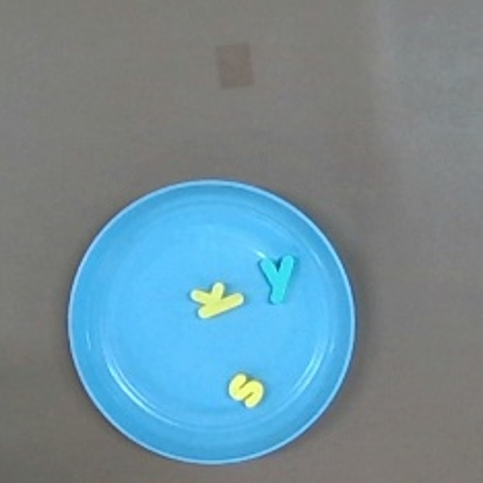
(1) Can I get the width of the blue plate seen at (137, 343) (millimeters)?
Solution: 199 mm
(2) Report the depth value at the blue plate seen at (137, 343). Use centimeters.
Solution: 57.4 cm
